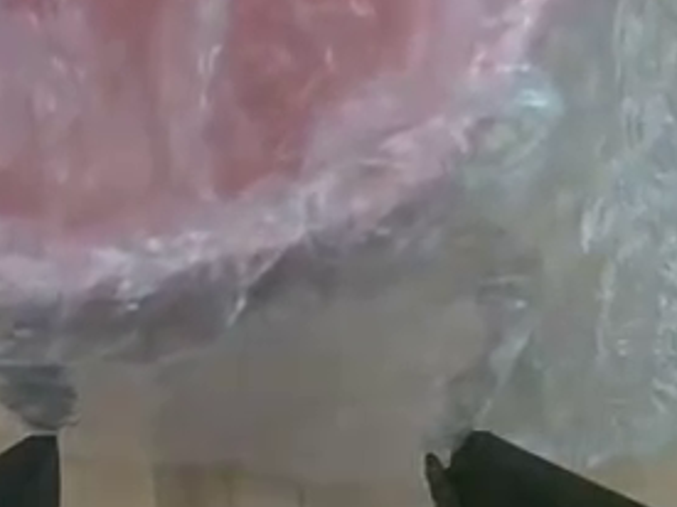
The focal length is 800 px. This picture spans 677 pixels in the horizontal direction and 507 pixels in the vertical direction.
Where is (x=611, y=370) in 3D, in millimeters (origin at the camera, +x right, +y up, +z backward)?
(51, -23, -165)

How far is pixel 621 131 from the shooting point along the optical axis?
0.616ft

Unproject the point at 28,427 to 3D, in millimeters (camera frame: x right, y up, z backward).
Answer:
(-55, -31, -133)

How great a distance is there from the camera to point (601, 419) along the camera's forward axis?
161 mm

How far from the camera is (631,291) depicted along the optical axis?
172 millimetres

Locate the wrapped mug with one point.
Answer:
[102,79]

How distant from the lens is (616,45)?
19.8 centimetres

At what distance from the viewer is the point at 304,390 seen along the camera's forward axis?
0.15 m

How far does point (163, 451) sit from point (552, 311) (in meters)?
0.08

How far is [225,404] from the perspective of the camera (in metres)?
0.14

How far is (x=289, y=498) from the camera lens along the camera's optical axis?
0.471 ft

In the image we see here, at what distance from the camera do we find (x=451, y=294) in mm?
159
